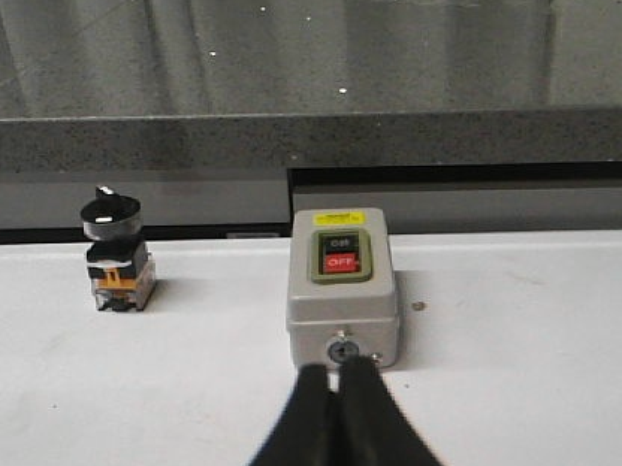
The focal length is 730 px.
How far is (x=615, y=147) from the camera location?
1.612ft

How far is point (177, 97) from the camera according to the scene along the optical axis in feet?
1.75

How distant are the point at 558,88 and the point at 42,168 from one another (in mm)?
367

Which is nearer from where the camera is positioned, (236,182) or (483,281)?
(483,281)

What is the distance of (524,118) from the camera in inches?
19.09

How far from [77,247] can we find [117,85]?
127 millimetres

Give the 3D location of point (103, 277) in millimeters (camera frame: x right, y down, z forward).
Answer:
(-125, 27, 450)

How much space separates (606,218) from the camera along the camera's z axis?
1.751 ft

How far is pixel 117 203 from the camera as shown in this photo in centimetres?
44.7

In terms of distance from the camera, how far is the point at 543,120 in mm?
485

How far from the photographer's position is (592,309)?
1.464 ft

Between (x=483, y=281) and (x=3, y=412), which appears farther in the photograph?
(x=483, y=281)

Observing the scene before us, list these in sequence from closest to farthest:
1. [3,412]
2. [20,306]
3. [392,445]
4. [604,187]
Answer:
[392,445], [3,412], [20,306], [604,187]

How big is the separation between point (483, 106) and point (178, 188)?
0.22 meters

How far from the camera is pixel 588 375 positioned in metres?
0.39

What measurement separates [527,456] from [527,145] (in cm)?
22.5

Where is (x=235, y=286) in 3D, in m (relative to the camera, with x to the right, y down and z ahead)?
(-0.050, 0.035, 0.488)

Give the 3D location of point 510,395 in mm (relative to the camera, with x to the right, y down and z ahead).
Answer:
(104, 84, 383)

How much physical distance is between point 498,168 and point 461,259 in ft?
0.25

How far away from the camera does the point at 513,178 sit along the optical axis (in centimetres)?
52.9

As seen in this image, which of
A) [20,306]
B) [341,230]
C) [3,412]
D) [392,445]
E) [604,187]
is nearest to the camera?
[392,445]

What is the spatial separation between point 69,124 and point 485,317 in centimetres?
29.9

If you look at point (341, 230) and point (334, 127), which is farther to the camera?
point (334, 127)
